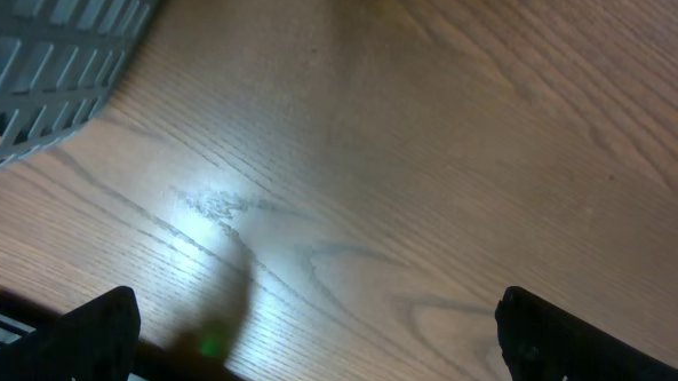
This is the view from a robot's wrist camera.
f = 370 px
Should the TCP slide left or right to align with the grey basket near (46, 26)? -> Left.
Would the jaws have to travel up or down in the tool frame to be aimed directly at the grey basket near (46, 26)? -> Up.
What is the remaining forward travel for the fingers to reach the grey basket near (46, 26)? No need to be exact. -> 0.10 m.
